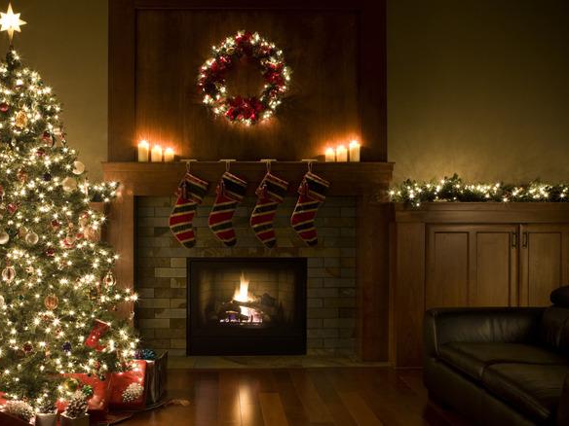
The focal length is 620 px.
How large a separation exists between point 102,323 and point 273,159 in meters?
2.14

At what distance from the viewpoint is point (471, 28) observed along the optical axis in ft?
18.7

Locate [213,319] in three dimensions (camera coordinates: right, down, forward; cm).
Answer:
(-62, 93, 545)

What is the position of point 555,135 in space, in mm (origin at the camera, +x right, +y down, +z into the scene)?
(2509, -716, 5809)

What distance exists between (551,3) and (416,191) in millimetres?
2395

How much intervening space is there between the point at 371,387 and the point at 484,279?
139 centimetres

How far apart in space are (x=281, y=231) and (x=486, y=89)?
2292 mm

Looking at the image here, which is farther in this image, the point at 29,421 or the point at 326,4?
the point at 326,4

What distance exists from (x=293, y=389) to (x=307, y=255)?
57.3 inches

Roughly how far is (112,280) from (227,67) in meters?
2.19

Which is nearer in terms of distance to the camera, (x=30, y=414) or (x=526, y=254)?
(x=30, y=414)

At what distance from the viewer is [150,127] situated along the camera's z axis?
5404 millimetres

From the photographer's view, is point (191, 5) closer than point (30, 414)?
No

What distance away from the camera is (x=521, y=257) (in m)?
5.14

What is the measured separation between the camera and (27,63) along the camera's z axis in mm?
5433

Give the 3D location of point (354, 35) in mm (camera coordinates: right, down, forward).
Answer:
(610, -1558, 5481)

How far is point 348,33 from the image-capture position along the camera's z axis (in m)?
5.48

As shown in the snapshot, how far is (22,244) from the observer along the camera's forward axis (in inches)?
143

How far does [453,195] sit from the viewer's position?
16.8 feet

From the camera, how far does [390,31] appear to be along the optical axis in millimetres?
5641

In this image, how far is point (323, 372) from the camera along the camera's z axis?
16.1 ft
